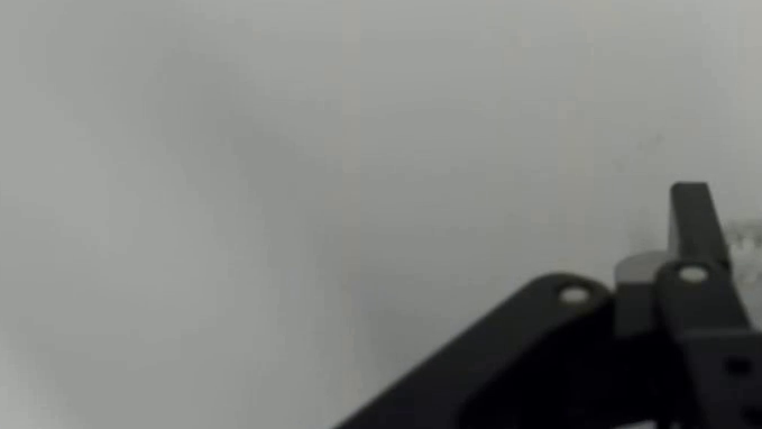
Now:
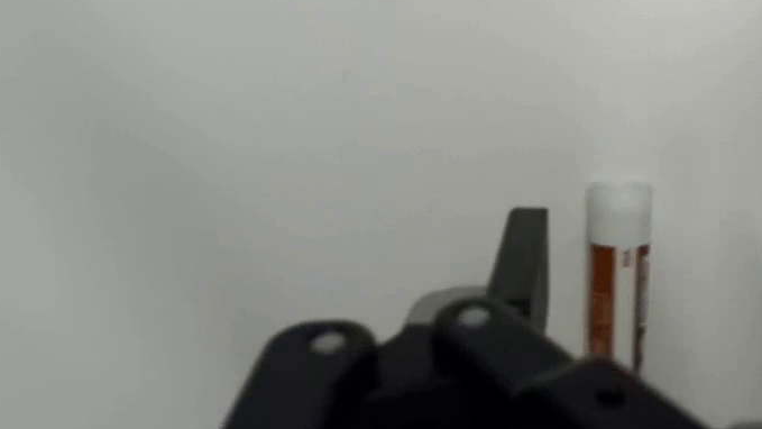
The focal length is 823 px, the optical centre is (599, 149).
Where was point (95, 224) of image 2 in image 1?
[146, 147]
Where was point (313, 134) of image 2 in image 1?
[355, 41]
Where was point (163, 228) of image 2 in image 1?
[213, 148]
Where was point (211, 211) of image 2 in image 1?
[259, 129]
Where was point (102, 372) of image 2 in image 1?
[171, 294]
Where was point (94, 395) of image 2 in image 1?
[167, 317]
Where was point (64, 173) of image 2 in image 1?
[108, 97]
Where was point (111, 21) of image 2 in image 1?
out of view
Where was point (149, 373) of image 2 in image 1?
[217, 294]
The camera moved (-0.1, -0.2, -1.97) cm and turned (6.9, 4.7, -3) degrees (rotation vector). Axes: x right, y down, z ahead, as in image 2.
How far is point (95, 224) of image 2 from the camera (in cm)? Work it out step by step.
Match in image 1: (146, 147)
Lens distortion: small
Without the rotation = (146, 147) rotated by (-6.9, -4.7, 3) degrees = (49, 222)
Parallax in x = 49 − 95 = -46 px
Pixels from centre = 49 − 599 = -550 px
Depth = (focal length × move right − pixels from centre × move ahead) ÷ parallax = (823 × (-0.1) − (-550) × (-1.97)) ÷ (-46) = (-82.3 − 1083.5) ÷ (-46) = -1165.8 ÷ (-46) = 25.3 cm
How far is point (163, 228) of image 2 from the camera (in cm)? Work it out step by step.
Match in image 1: (213, 148)
Lens distortion: small
Without the rotation = (213, 148) rotated by (-6.9, -4.7, 3) degrees = (123, 227)
Parallax in x = 123 − 163 = -40 px
Pixels from centre = 123 − 599 = -476 px
Depth = (focal length × move right − pixels from centre × move ahead) ÷ parallax = (823 × (-0.1) − (-476) × (-1.97)) ÷ (-40) = (-82.3 − 937.72) ÷ (-40) = -1020.02 ÷ (-40) = 25.5 cm
